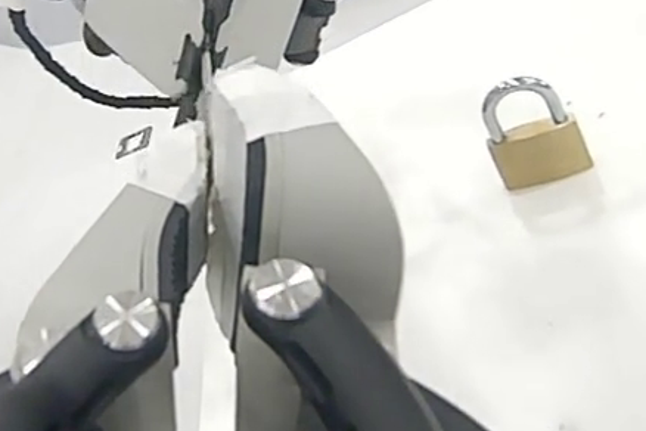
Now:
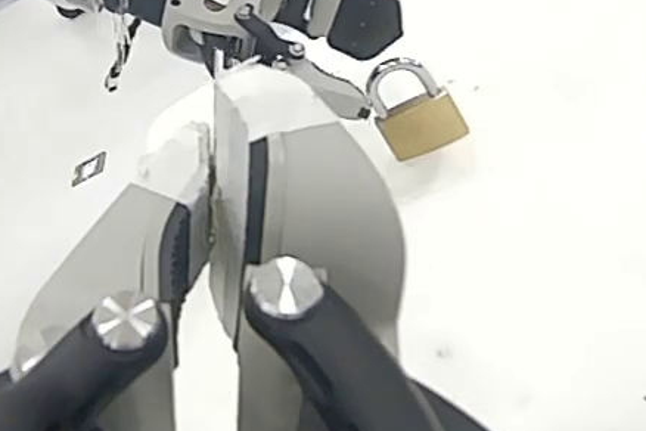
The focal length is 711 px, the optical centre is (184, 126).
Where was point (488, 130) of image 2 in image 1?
[613, 157]
